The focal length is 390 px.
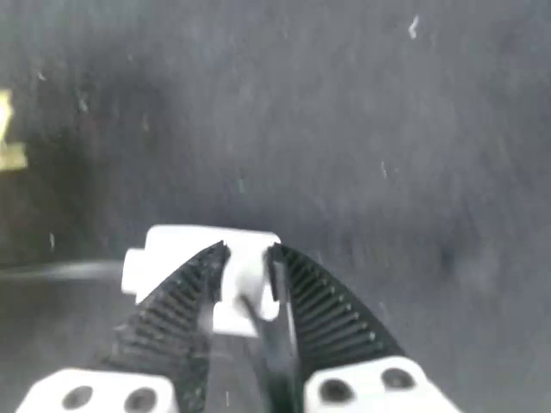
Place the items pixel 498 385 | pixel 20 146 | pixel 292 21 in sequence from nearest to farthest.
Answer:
pixel 292 21 → pixel 20 146 → pixel 498 385

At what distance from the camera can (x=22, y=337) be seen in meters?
0.165

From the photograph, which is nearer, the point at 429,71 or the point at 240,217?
the point at 429,71

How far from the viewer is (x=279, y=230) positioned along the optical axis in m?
0.126

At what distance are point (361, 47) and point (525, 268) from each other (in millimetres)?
89

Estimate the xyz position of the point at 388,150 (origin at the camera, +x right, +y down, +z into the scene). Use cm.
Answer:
(3.3, -1.4, 10.8)

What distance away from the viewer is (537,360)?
146 millimetres

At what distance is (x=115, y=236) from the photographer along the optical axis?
132 millimetres

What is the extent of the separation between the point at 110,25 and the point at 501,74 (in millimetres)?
96

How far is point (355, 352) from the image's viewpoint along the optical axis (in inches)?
3.30

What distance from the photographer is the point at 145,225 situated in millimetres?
129

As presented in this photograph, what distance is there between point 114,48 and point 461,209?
0.348 feet

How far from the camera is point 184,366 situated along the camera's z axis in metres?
0.078

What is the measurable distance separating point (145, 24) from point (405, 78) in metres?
0.066

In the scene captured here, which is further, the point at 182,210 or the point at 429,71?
the point at 182,210

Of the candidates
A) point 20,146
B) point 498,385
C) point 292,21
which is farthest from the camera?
point 498,385

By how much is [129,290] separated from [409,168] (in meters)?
0.106

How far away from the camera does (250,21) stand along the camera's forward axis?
3.68 inches

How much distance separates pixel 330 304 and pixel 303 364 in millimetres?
20

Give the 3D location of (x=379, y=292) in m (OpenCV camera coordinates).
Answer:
(0.037, 0.031, 0.135)

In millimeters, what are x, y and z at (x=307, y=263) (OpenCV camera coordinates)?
(11, 18, 115)

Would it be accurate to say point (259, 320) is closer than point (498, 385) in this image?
Yes

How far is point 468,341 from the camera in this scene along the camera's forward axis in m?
0.144
